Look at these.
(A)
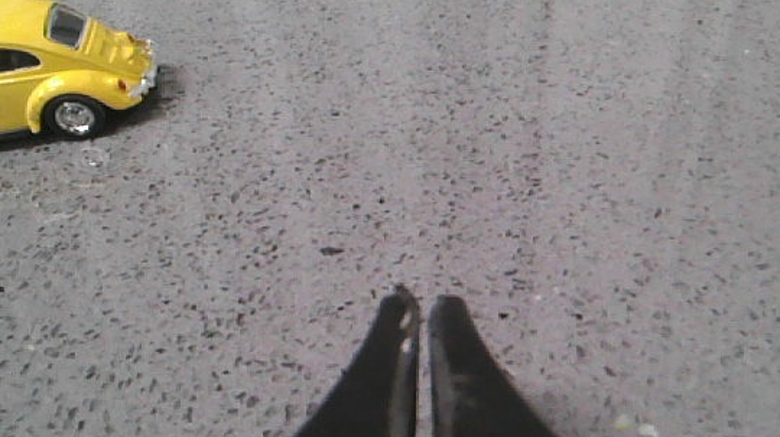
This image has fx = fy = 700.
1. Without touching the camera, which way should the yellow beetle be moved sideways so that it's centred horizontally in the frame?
right
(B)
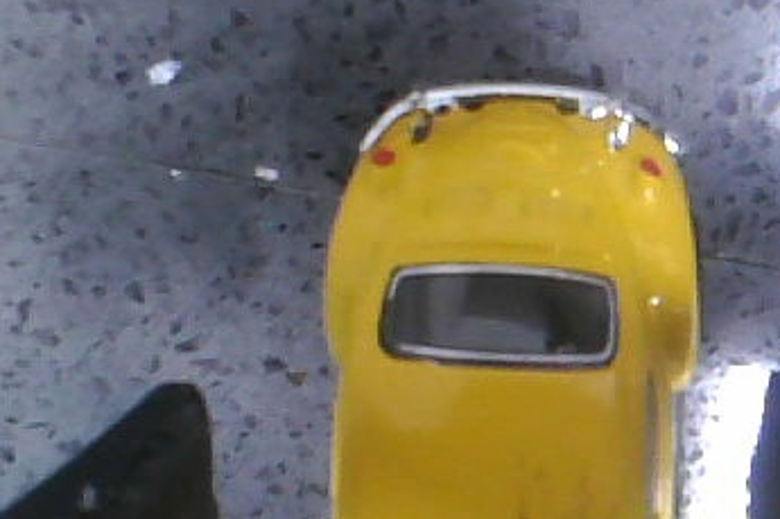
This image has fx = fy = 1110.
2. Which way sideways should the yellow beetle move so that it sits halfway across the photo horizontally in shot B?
left
